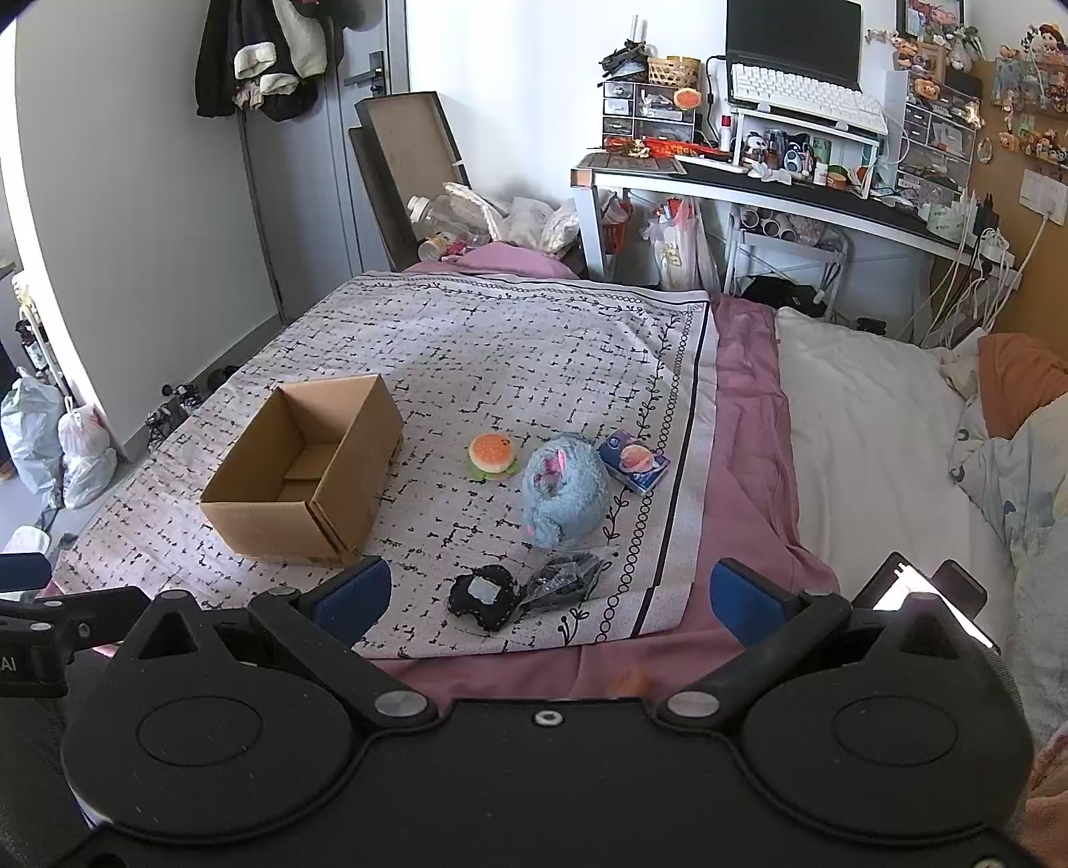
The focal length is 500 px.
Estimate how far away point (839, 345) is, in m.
0.755
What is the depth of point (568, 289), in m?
0.886
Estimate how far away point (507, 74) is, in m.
1.089
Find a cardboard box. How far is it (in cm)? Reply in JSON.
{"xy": [298, 486], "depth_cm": 53.9}
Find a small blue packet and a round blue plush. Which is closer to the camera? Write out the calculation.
Small blue packet: pixel (632, 462), depth ≈ 52.6 cm
Round blue plush: pixel (565, 505), depth ≈ 43.8 cm
Comparison: 43.8 < 52.6
Closer to the camera: round blue plush
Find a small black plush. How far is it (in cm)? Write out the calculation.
Location: (494, 598)
Edge pixels: (455, 579), (515, 609)
Span in the image = √((515 − 455)² + (609 − 579)²) = 67 px
True span ≈ 5.7 cm
Distance from the camera = focal length × true span / span in the image = 500 × 5.7 / 67 = 42.5 cm
